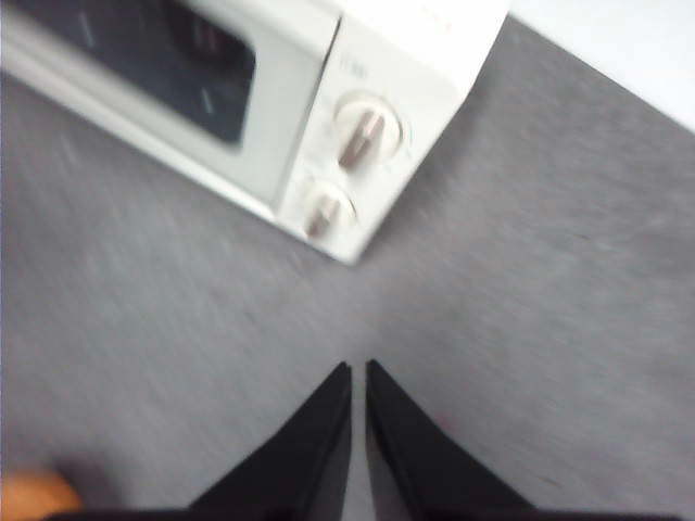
Query: What is the distance between the camera and point 534,265? Reply in plain English.
Result: The depth is 0.459 meters.
Query: Range to point 177,18? Reply in plain English.
Result: Estimated at 0.252 meters.
Query: Point 257,378 — depth? Reply in plain English.
Result: Around 0.333 meters.
Query: Give an estimate of the distance between point 257,378 and point 123,434. Reply in plain English.
Result: That's roughly 0.086 meters.
Query: At what distance from the camera does point 417,337 appear? Reply in plain English.
Result: 0.387 meters or so.
